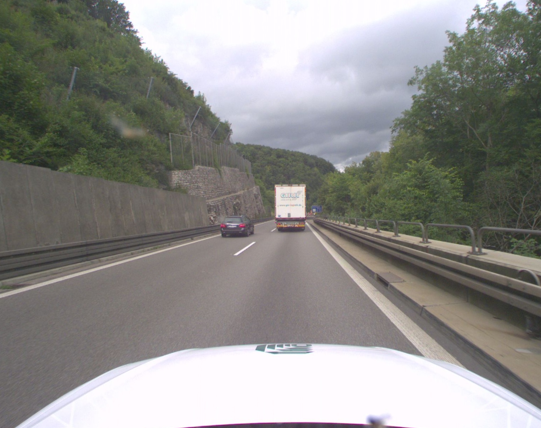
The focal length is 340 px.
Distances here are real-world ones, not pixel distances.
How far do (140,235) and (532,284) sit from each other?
14.4 meters

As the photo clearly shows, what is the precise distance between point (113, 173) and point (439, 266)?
19004 mm

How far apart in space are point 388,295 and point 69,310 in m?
5.48

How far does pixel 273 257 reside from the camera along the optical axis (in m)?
11.9

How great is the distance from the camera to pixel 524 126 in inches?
921

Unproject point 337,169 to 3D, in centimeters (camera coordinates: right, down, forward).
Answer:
(996, -650, 5046)

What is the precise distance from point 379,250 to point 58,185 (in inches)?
405

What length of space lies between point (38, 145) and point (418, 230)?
928 inches

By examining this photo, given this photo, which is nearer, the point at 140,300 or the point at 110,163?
the point at 140,300

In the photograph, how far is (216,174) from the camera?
39890 mm

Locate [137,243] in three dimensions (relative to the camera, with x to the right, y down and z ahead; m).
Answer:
(-5.64, 1.25, 14.85)

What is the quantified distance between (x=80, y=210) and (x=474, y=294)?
12033 millimetres

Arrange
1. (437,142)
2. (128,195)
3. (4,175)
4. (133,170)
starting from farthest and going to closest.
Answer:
1. (437,142)
2. (133,170)
3. (128,195)
4. (4,175)

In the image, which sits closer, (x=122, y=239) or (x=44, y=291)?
(x=44, y=291)

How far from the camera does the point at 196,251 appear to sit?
47.2 feet

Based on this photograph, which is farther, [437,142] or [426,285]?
[437,142]

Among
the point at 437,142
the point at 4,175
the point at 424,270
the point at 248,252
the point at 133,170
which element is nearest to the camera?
the point at 424,270

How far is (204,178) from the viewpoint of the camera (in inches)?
1338

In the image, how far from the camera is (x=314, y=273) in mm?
8622

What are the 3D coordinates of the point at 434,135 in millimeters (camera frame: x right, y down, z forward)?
(17321, -8160, 35632)

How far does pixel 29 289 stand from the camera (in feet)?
24.3

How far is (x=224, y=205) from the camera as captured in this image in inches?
1423

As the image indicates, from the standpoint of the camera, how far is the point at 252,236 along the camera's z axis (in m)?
23.7
